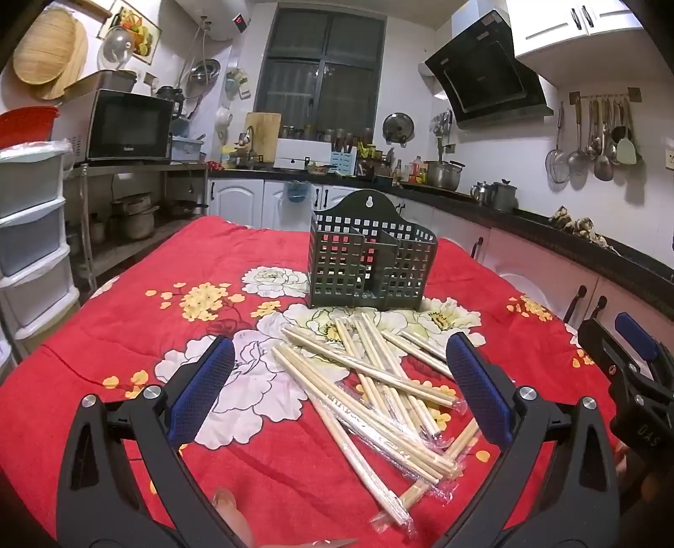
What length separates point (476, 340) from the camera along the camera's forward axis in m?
0.30

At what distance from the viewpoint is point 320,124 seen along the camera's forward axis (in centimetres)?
217.8

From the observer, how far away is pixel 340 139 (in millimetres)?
2162

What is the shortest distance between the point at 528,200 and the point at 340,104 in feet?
6.18

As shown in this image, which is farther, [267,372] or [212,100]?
[212,100]

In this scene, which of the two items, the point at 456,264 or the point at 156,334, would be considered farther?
the point at 456,264

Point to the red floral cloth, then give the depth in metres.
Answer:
[127,321], 0.234 metres

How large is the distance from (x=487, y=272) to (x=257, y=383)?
58.7cm

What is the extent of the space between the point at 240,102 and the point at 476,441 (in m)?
2.60

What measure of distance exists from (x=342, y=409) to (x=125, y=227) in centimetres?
122.6

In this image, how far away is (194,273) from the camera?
1.259ft

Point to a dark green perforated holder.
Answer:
(371, 266)

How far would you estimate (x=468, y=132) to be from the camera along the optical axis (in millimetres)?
1550

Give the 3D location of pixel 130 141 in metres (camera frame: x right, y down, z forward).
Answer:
(-0.771, -0.475, 0.655)

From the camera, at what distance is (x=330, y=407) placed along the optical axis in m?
0.19

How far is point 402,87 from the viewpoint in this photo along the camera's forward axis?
2.00 meters

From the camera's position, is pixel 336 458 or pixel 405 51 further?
pixel 405 51

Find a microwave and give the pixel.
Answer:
(127, 127)

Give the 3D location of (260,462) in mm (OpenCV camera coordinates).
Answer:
(-50, 128, 131)

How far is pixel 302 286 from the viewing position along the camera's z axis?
0.40m
